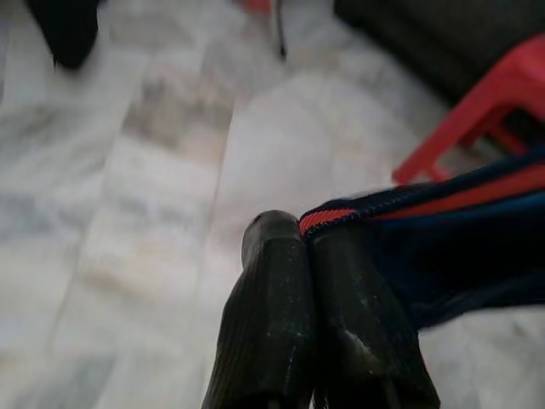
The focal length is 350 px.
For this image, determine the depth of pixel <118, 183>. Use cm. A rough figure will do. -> 87
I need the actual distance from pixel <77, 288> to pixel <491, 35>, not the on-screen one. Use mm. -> 1214
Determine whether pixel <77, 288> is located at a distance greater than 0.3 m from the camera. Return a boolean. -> true
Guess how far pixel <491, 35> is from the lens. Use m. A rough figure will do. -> 0.93
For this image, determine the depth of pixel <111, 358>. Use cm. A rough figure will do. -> 67
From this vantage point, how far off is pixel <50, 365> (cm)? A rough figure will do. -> 65
